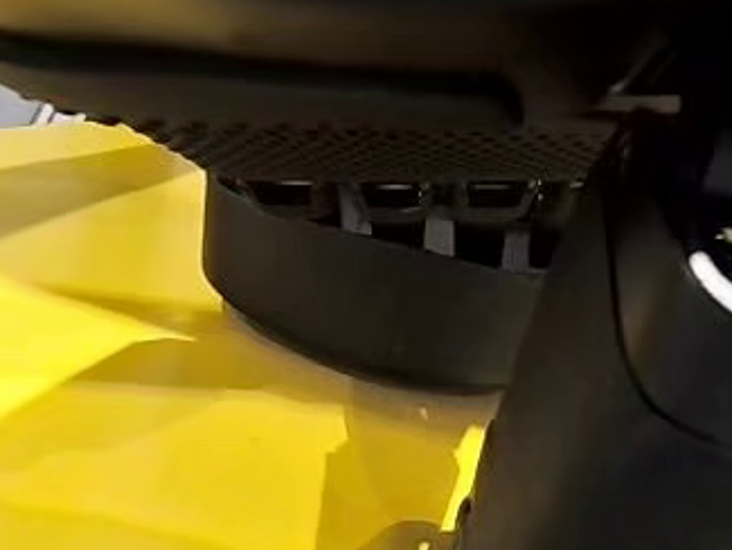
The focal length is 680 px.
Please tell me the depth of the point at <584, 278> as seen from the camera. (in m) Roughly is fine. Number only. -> 0.06
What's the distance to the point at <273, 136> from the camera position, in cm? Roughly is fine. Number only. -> 8
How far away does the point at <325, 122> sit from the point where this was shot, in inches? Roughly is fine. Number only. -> 3
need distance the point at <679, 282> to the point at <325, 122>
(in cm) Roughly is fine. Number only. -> 4
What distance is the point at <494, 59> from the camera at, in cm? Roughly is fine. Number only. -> 5
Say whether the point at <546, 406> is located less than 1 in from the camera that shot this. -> No
